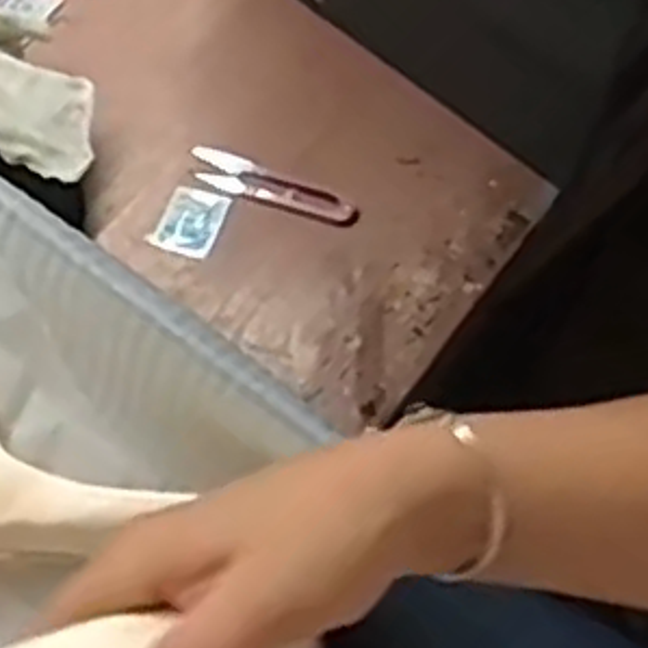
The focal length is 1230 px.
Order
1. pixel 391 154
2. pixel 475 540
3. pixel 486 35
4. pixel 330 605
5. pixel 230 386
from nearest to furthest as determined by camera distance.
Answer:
pixel 330 605, pixel 475 540, pixel 230 386, pixel 486 35, pixel 391 154

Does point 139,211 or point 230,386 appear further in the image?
point 139,211

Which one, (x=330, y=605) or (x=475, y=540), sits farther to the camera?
(x=475, y=540)

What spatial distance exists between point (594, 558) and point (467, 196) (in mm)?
355

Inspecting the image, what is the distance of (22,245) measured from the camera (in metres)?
0.593

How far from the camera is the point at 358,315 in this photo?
0.702 metres

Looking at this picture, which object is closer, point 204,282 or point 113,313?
point 113,313

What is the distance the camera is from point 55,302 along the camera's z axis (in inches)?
23.57

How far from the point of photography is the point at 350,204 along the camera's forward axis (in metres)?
0.730

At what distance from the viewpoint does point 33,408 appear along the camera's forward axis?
2.048 feet

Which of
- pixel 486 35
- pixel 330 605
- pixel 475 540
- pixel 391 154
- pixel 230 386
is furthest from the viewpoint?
pixel 391 154

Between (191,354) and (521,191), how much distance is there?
27.5 centimetres

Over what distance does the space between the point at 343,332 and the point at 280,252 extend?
0.212 ft

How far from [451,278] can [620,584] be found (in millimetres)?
304

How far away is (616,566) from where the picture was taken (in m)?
0.427

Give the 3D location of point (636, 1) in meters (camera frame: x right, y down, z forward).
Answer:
(0.144, -0.149, 0.556)

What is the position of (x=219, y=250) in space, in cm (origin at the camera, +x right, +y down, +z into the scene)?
(-6.1, -4.3, 71.7)

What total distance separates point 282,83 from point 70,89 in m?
0.136

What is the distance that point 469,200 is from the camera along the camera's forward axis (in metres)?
0.742

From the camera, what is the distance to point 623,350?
1.382m

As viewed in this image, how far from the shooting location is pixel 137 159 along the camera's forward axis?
29.29 inches

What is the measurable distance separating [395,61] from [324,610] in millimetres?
476

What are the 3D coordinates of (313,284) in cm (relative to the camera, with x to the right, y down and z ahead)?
(-0.6, -2.3, 70.9)
